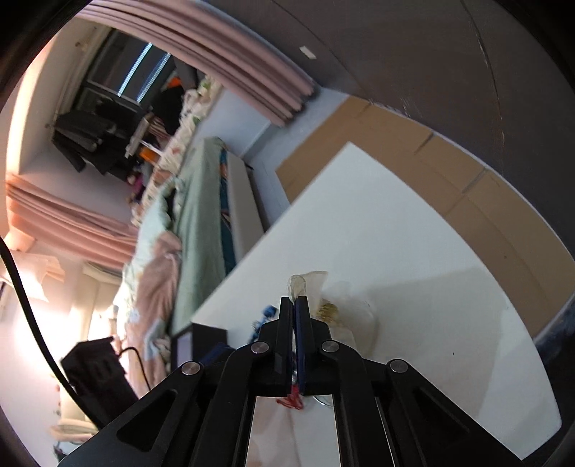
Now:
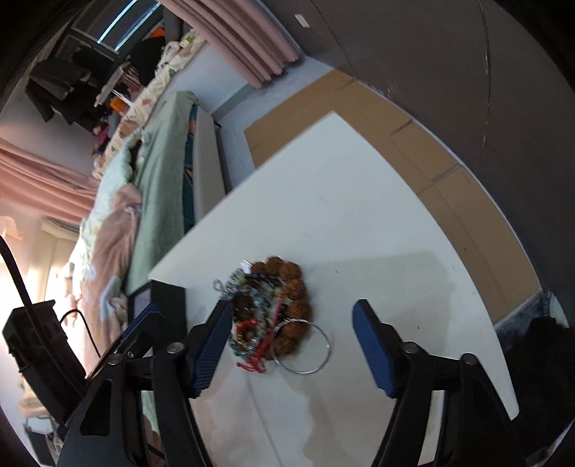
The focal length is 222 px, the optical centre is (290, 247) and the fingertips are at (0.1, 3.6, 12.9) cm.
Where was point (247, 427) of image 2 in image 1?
[287, 462]
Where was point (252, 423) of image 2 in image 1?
[288, 459]
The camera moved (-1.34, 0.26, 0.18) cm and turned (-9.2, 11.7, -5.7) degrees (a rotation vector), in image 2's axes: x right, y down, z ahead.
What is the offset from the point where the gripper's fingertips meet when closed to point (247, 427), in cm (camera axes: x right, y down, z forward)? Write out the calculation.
Match in image 1: (287, 462)
Lens distortion: too large to triangulate
Depth by eye ≈ 17.9 cm
Right of the camera ≈ -4.7 cm
Down from the camera ≈ 19.6 cm
Offset = (right, down, depth) - fingertips = (-4.7, 19.6, 17.9) - (0.1, 3.6, 12.9) = (-4.8, 16.0, 5.0) cm
Between the fingers? no
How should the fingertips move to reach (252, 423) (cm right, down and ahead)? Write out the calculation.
Match in image 1: (288, 459)
Lens distortion: too large to triangulate
Depth by eye ≈ 17.8 cm
Right of the camera ≈ -4.1 cm
Down from the camera ≈ 18.8 cm
Offset = (right, down, depth) - fingertips = (-4.1, 18.8, 17.8) - (0.1, 3.6, 12.9) = (-4.2, 15.2, 4.9) cm
Between the fingers? no
